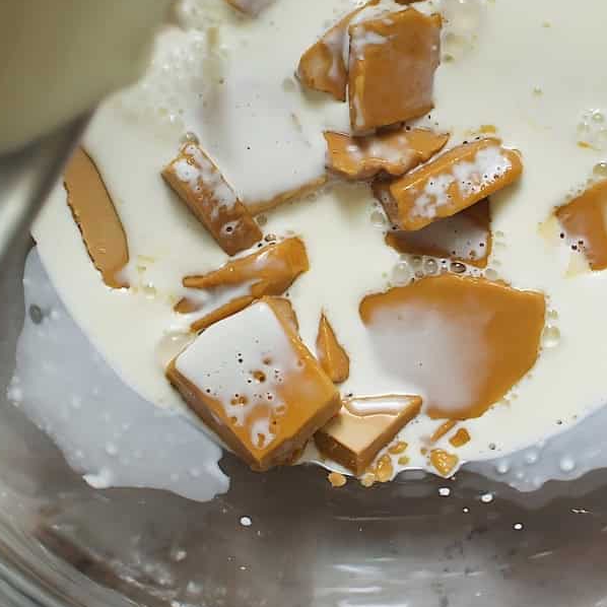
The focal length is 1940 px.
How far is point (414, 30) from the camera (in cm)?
40.7
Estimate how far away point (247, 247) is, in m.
0.414
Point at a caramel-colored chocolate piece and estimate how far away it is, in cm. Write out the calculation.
Location: (455, 340)
Endpoints: (369, 332), (540, 346)
Span in pixels = sqrt((540 - 369)^2 + (346 - 332)^2) = 172 px
Actual span: about 3.6 cm
Distance = focal length * actual span / span in pixels = 1940 * 3.6 / 172 = 40.6 cm
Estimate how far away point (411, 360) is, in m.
0.409
